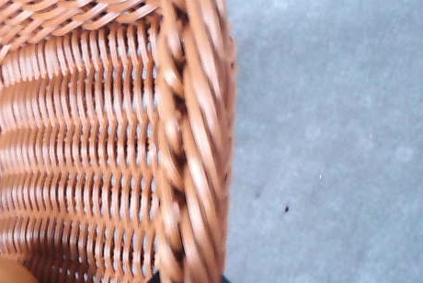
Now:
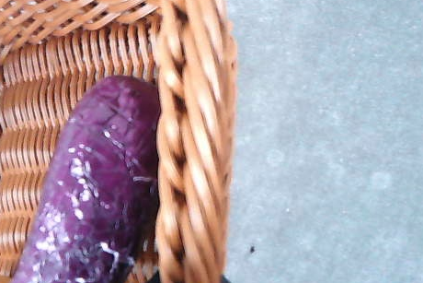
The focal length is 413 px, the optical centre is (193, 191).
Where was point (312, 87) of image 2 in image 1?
[349, 73]
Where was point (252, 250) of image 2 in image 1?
[287, 209]
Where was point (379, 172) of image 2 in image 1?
[403, 147]
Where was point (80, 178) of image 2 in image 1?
moved
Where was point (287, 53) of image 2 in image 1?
[329, 44]
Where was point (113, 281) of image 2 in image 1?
moved
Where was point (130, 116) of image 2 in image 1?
moved
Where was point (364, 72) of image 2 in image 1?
[396, 62]
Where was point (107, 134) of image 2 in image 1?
moved
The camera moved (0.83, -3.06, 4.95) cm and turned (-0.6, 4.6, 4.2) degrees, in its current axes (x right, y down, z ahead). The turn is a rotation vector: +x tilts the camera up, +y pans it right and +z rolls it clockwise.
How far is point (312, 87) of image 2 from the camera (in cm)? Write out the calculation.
Match in image 1: (349, 73)
Lens distortion: small
Without the rotation = (349, 73) rotated by (0.6, -4.6, -4.2) degrees = (304, 62)
Disparity in y = 62 - 87 = -25 px
Pixels from centre = 62 - 191 = -129 px
Depth = (focal length * move down - pixels from centre * move ahead) / disparity = (413 * (-3.06) - (-129) * 4.95) / (-25) = (-1263.78 - (-638.55)) / (-25) = -625.23 / (-25) = 25.0 cm
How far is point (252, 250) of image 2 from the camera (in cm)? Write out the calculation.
Match in image 1: (287, 209)
Lens distortion: small
Without the rotation = (287, 209) rotated by (0.6, -4.6, -4.2) degrees = (254, 199)
Disparity in y = 199 - 250 = -51 px
Pixels from centre = 199 - 191 = 8 px
Depth = (focal length * move down - pixels from centre * move ahead) / disparity = (413 * (-3.06) - 8 * 4.95) / (-51) = (-1263.78 - 39.6) / (-51) = -1303.38 / (-51) = 25.6 cm
